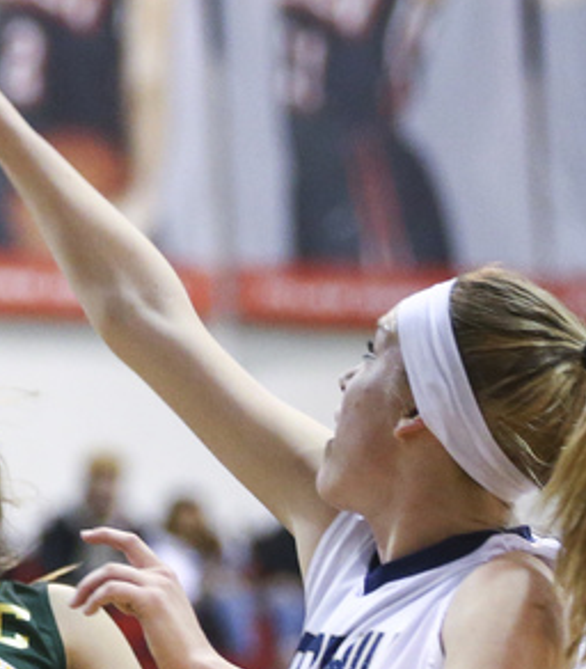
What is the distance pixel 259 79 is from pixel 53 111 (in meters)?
1.32

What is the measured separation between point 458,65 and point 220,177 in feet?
5.23

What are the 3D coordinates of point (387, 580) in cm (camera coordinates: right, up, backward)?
(13, -33, -589)

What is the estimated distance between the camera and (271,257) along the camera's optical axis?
24.3 meters

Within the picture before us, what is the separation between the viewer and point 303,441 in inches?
251

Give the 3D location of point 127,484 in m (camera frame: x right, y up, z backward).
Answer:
(-0.95, -0.86, -25.12)

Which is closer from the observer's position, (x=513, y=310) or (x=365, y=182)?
(x=513, y=310)

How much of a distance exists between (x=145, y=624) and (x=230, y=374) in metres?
1.35

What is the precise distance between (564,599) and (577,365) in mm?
368

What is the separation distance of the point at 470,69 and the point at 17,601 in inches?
730

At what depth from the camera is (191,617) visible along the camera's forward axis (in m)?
5.28

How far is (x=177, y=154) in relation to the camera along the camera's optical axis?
24062 mm

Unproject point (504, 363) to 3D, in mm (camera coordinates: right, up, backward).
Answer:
(273, -37, -5675)

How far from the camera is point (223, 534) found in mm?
23540

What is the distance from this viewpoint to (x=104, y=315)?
669 cm

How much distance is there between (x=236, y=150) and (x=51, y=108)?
112 centimetres

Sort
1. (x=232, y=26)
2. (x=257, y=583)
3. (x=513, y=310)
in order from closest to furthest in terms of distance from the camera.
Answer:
(x=513, y=310) → (x=257, y=583) → (x=232, y=26)

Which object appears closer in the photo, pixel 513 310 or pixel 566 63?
pixel 513 310

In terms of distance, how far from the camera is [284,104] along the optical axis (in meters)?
24.4

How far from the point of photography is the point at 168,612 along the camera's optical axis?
17.1 feet

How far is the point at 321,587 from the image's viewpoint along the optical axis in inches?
246

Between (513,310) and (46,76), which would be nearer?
(513,310)

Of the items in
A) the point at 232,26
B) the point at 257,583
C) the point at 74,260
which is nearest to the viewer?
the point at 74,260
